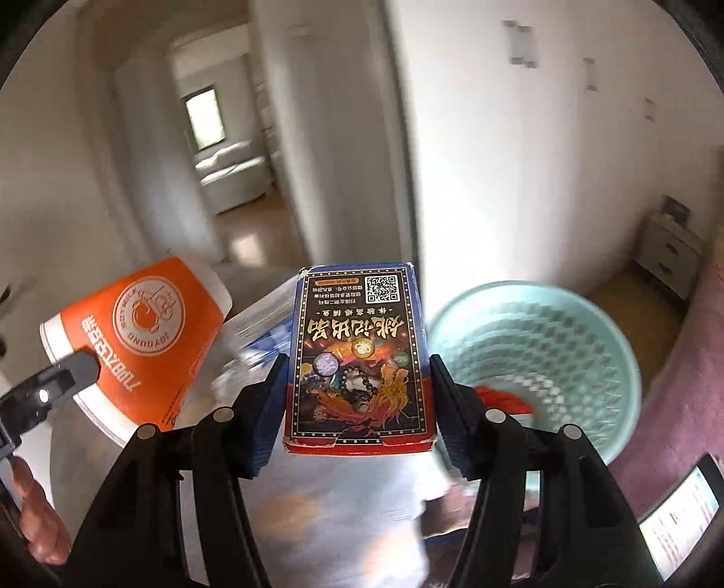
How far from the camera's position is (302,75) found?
29.79 inches

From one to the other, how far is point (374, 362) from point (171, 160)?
7.844ft

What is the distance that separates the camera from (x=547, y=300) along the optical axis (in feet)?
1.06

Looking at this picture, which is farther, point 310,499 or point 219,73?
point 219,73

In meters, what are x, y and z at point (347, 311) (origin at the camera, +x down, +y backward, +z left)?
(0.008, -0.122, 0.006)

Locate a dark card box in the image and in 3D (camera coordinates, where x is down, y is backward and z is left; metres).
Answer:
(360,358), at (0.026, -0.109, 0.001)

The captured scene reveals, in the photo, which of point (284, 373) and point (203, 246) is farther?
point (203, 246)

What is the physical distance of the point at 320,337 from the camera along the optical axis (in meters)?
0.12

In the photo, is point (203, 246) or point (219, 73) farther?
point (219, 73)

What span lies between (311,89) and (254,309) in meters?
0.91

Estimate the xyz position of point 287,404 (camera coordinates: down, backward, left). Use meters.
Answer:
(0.043, -0.100, 0.029)

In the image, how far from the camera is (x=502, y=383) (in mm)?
429

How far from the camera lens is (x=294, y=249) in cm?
219.6

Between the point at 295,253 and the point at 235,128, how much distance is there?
11.738 feet

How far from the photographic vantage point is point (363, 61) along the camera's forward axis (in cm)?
44.9

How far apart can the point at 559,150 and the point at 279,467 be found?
0.96 m

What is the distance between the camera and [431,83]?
395 mm

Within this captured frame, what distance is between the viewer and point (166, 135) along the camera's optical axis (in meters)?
1.50

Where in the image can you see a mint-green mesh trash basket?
(566, 326)
